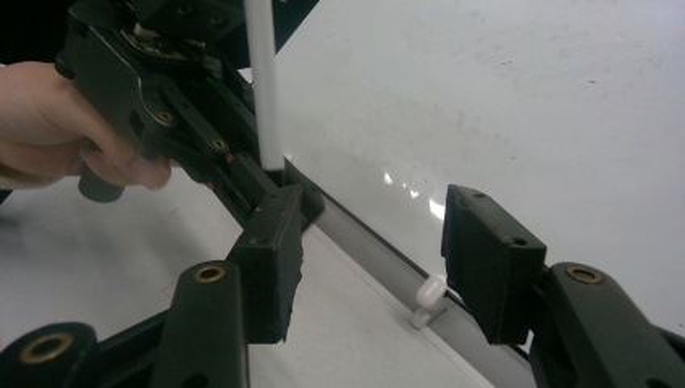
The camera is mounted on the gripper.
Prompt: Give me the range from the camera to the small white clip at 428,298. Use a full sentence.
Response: The depth at the small white clip at 428,298 is 21.2 cm.

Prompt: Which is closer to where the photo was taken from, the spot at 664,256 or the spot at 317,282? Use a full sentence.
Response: Of the spot at 664,256 and the spot at 317,282, the shallower in depth is the spot at 664,256.

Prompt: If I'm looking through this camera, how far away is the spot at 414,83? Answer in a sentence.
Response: The camera's distance to the spot at 414,83 comes out to 28.6 cm.

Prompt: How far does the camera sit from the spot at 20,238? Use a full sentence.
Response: Relative to the camera, the spot at 20,238 sits at a depth of 26.6 cm.

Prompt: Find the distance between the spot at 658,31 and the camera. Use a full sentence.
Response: The spot at 658,31 lies at roughly 21.7 cm from the camera.

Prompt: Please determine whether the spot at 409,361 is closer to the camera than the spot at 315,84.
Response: Yes

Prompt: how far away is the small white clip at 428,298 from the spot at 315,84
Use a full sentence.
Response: The distance of the spot at 315,84 from the small white clip at 428,298 is about 22.5 cm.

